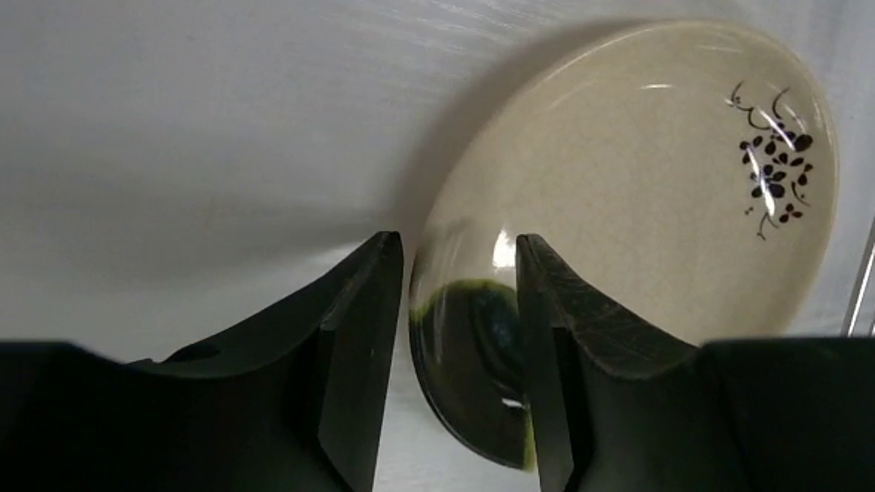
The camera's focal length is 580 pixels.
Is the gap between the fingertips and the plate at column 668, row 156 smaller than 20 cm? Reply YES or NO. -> YES
